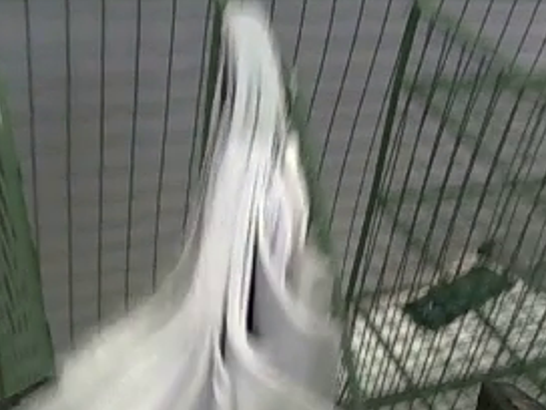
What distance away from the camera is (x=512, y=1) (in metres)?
0.506

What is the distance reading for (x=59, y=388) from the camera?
0.400 ft

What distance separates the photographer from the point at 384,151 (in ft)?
1.293

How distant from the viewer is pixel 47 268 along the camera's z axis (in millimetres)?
343

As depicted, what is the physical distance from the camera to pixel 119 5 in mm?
307

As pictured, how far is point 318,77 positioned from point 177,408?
30.4 centimetres

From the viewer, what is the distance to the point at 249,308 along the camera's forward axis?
0.131 metres

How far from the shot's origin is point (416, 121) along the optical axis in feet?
1.329

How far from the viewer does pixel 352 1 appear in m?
0.410

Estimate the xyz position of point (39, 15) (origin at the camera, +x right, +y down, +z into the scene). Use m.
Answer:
(-0.082, -0.066, 0.291)

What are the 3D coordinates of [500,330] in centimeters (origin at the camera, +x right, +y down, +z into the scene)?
(16.1, 8.9, 54.6)

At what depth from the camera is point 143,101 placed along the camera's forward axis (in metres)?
0.327

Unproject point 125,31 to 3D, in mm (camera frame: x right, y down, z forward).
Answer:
(-56, -65, 312)
